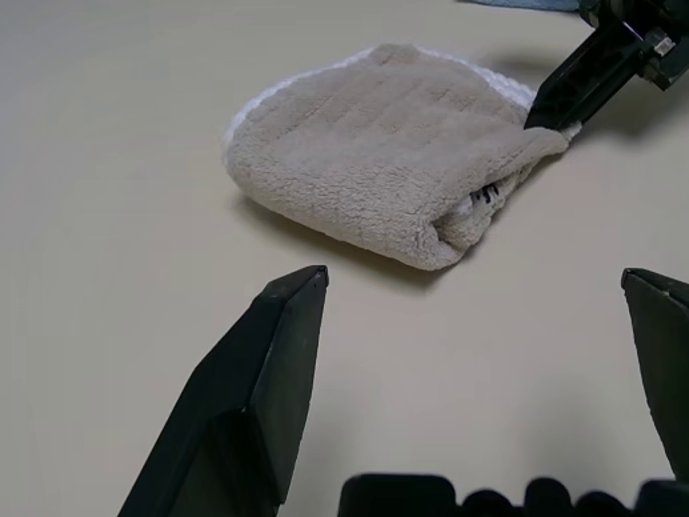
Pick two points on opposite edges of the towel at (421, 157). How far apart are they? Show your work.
Real span: about 13.7 cm
Edges: (259, 95), (512, 193)
Apparent span = sqrt((512 - 259)^2 + (193 - 95)^2) = 271 px
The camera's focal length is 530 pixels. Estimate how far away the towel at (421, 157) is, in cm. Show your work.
Distance from the camera = focal length * real span / apparent span = 530 * 13.7 / 271 = 26.8 cm
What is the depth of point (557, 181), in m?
0.289
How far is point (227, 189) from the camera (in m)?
0.292
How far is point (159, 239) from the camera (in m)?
0.262
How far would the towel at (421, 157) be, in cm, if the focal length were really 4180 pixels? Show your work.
Distance from the camera = focal length * real span / apparent span = 4180 * 13.7 / 271 = 211.3 cm
